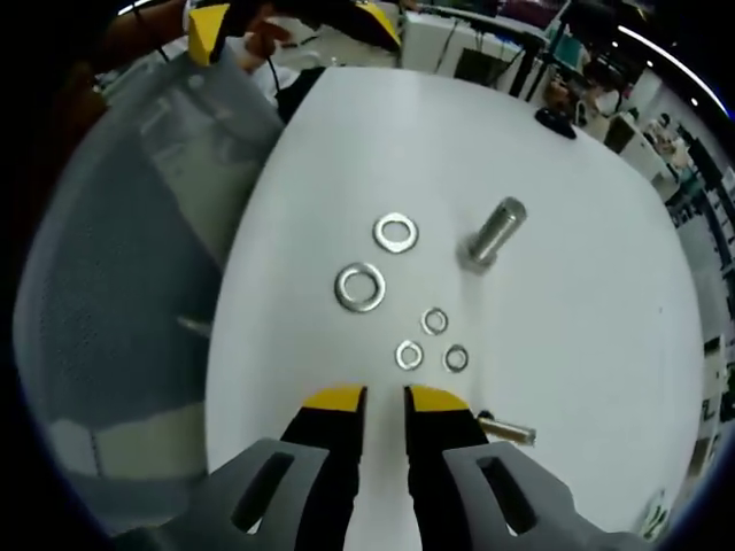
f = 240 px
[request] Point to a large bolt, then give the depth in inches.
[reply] (494,233), 5.5 inches
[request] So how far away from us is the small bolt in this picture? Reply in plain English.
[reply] Its depth is about 3.9 inches.
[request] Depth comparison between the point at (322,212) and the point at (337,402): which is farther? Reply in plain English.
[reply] The point at (322,212) sits farther back.
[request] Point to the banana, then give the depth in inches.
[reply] There isn't a banana in this view.
